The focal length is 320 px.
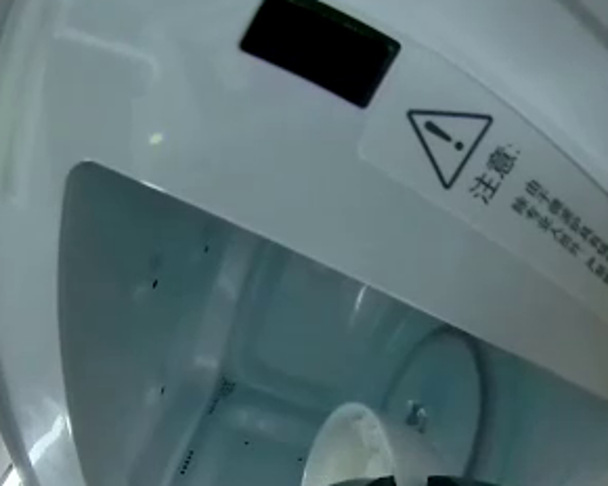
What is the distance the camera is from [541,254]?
50 mm

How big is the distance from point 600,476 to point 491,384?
0.290 ft

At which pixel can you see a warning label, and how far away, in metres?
(558, 223), 0.048 metres

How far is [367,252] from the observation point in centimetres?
5.8

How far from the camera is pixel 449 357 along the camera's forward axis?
0.22 metres

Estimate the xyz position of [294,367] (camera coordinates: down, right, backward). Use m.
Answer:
(0.149, -0.017, -0.377)

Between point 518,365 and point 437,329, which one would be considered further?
point 437,329

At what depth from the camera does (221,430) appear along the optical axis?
0.33 meters

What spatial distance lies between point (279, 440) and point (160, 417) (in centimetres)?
16.4

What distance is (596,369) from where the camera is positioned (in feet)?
0.18

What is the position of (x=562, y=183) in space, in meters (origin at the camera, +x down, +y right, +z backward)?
(-0.013, 0.044, -0.045)

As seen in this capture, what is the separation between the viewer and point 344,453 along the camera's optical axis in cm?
13.0

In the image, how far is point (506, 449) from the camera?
0.12m

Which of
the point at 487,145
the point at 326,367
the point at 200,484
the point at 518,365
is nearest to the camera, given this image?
the point at 487,145

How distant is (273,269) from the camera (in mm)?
342

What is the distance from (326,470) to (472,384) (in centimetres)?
11.1

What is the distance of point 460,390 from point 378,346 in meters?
0.16

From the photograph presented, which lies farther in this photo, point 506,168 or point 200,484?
point 200,484
